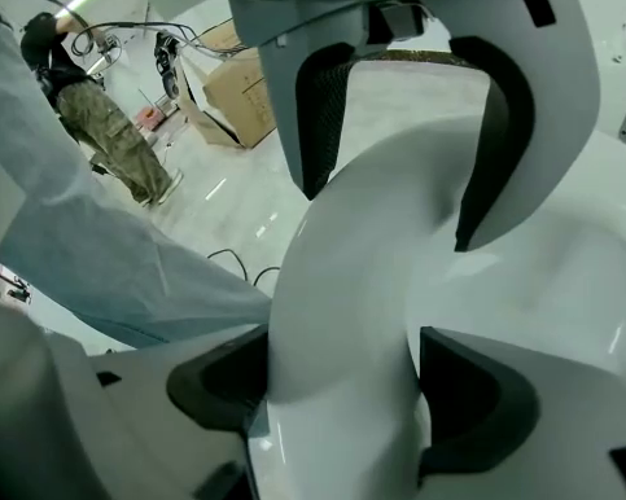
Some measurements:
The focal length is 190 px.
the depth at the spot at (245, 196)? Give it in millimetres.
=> Around 962 millimetres
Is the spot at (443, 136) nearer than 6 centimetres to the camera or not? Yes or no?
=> No
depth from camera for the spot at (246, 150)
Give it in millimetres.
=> Around 1177 millimetres
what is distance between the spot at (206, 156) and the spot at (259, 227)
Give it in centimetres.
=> Around 112.3 centimetres
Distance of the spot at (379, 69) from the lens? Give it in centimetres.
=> Around 110.0 centimetres
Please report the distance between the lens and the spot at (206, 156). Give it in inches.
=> Around 56.9 inches
